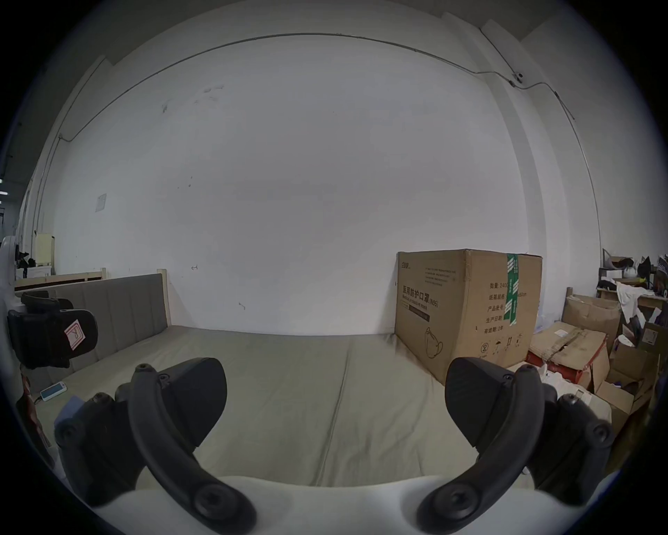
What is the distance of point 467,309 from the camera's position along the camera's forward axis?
1.802ft

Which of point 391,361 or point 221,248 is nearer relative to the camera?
point 391,361

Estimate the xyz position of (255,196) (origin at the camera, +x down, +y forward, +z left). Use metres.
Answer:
(-0.422, 1.058, 0.464)

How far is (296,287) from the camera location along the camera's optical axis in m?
1.11

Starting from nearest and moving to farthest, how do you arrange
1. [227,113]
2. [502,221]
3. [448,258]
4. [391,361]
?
[448,258] < [391,361] < [227,113] < [502,221]

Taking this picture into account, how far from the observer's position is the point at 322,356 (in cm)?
85.0

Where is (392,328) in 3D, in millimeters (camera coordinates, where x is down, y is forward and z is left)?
(376, 1162, -366)

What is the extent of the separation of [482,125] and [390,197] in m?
1.25

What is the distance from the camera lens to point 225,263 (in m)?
1.07

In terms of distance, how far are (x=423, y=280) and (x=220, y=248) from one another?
112.6 cm

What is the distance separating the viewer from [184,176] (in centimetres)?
100.4

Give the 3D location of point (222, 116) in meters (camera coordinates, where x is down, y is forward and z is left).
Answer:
(-1.088, 0.992, 0.797)

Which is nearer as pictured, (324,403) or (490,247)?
(324,403)

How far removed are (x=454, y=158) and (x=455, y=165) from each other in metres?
0.06

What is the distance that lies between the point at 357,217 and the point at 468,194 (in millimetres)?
841

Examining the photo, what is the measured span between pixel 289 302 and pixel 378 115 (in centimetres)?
135.1

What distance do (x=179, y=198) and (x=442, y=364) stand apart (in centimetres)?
172.3

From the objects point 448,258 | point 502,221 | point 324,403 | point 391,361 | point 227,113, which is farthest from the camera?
point 502,221

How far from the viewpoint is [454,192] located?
1.12m

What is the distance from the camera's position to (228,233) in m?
1.06

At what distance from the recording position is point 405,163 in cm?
109.6

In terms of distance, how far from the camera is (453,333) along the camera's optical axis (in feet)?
1.90

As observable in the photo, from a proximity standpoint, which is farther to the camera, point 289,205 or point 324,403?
point 289,205
